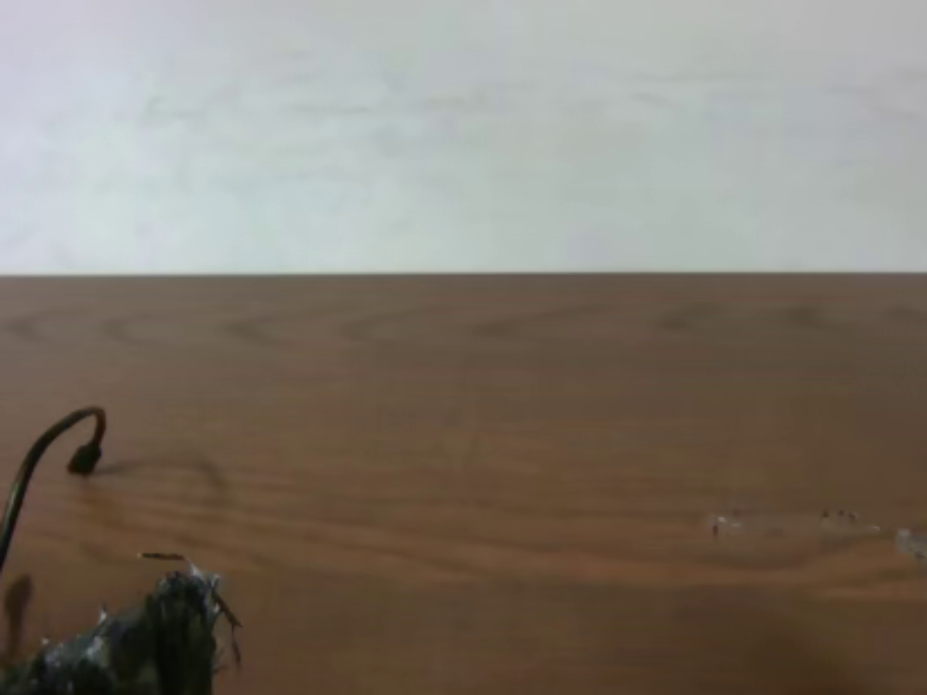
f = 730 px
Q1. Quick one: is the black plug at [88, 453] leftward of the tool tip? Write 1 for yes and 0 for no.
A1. 1

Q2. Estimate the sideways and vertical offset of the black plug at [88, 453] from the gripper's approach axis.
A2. 273 millimetres to the left and 141 millimetres down.

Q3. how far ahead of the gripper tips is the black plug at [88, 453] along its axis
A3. 288 millimetres.

